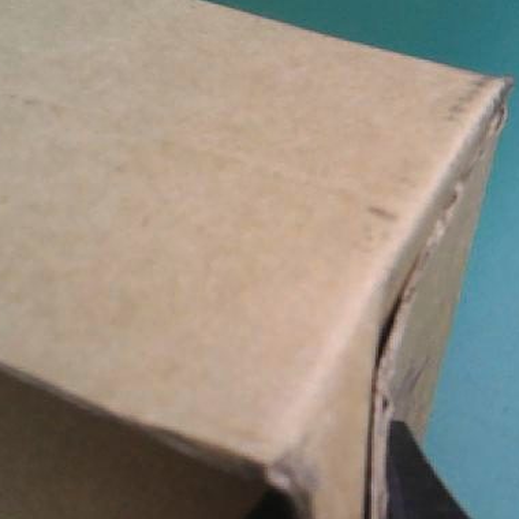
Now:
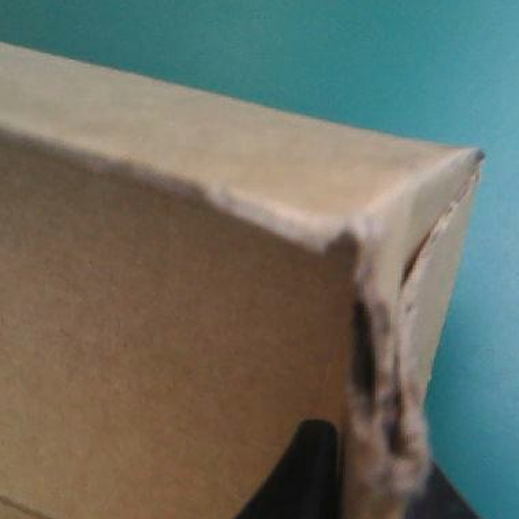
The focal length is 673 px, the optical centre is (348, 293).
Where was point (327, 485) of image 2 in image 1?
on the gripper
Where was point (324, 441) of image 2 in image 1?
on the gripper
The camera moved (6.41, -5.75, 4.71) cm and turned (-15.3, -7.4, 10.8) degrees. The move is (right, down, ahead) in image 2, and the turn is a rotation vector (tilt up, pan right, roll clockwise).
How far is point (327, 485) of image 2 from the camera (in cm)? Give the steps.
In image 1: it moves with the camera, so can't triangulate
Estimated depth ≈ 9.7 cm
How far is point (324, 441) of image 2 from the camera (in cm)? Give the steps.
In image 1: it moves with the camera, so can't triangulate
Estimated depth ≈ 10.8 cm
